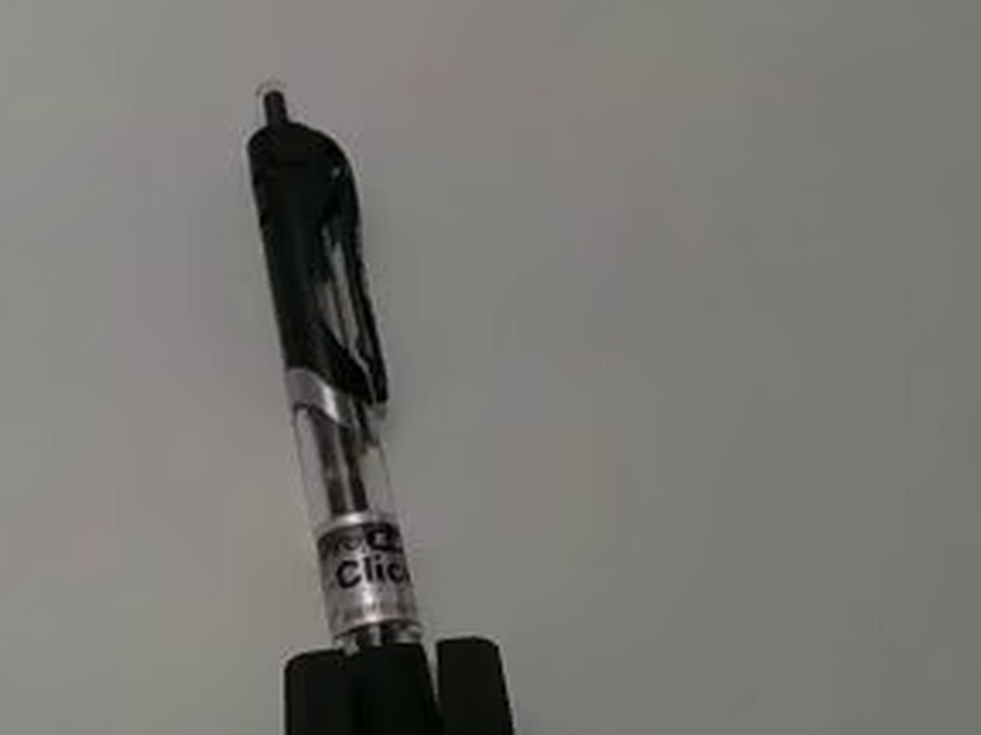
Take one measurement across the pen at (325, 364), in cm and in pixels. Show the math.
Actual span ≈ 1.4 cm
Edge pixels: (283, 372), (381, 355)
Span in the image = √((381 - 283)² + (372 - 355)²) = 99 px
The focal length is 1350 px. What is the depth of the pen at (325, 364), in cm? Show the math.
Distance = focal length · actual span / span in the image = 1350 · 1.4 / 99 = 19.1 cm
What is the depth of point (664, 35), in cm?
23.3
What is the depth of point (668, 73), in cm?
22.8
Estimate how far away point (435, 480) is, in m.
0.19
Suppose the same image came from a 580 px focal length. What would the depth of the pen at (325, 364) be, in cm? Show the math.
Distance = focal length · actual span / span in the image = 580 · 1.4 / 99 = 8.2 cm
